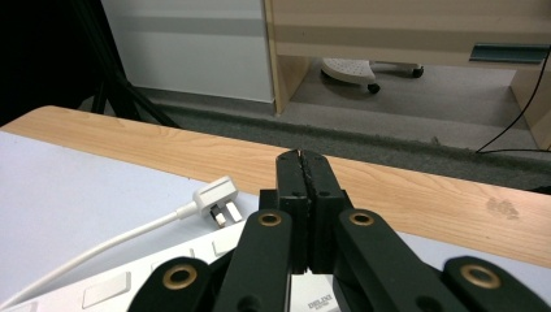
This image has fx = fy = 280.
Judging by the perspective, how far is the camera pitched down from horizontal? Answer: 39 deg
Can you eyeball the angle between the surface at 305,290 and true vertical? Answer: 88 deg
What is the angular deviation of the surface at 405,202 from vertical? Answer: 88 deg
